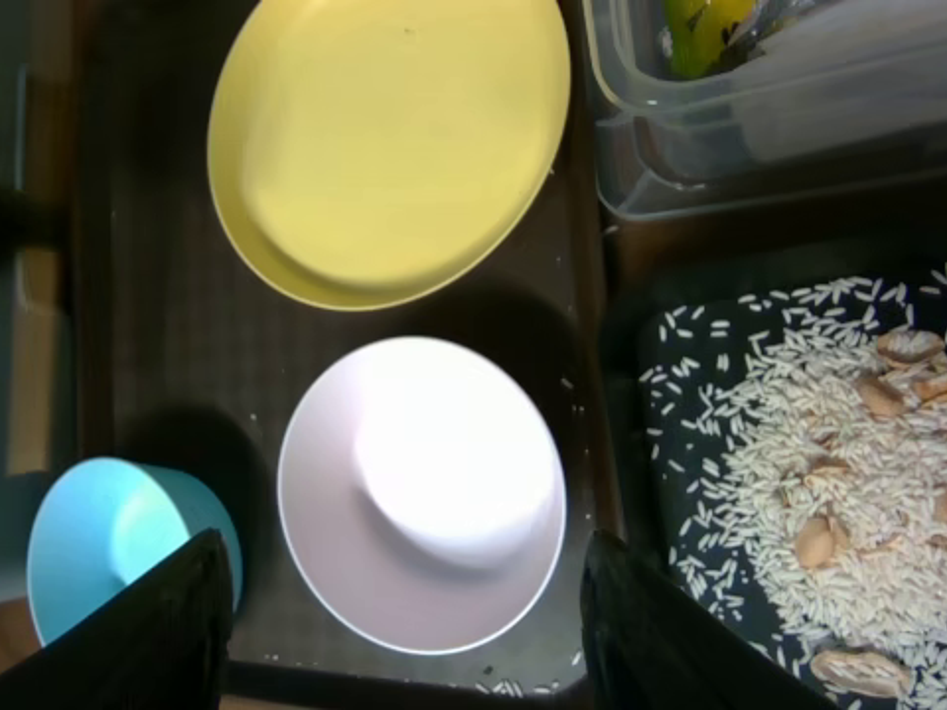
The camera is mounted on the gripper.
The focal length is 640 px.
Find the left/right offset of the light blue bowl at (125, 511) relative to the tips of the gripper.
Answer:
156 millimetres to the left
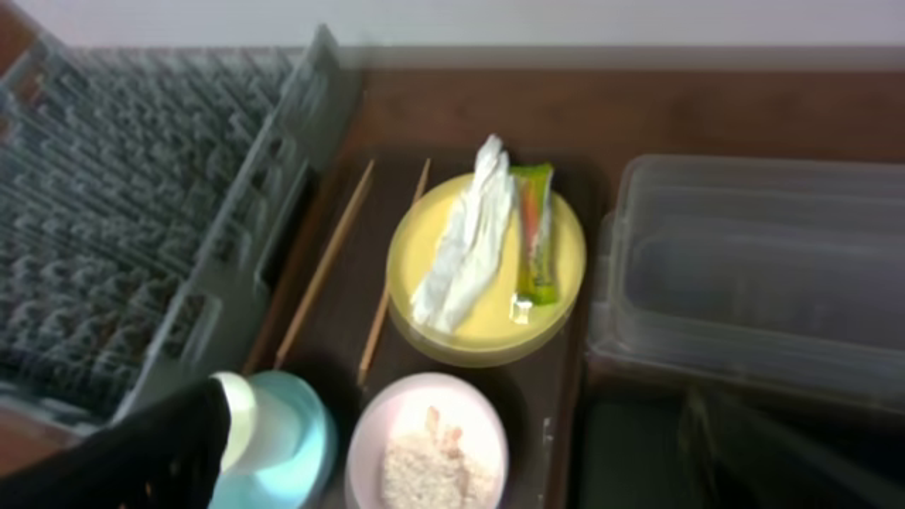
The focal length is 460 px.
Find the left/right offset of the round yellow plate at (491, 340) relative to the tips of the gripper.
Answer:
36 millimetres to the right
